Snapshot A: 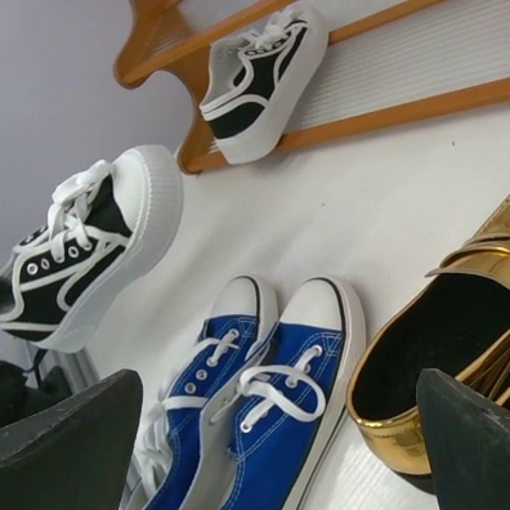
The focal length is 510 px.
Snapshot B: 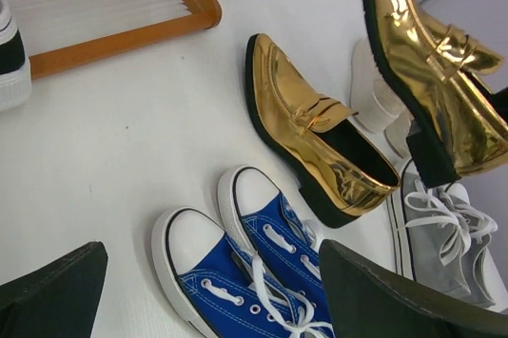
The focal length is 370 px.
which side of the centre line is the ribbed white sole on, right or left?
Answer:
Left
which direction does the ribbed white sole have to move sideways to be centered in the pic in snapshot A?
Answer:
Right
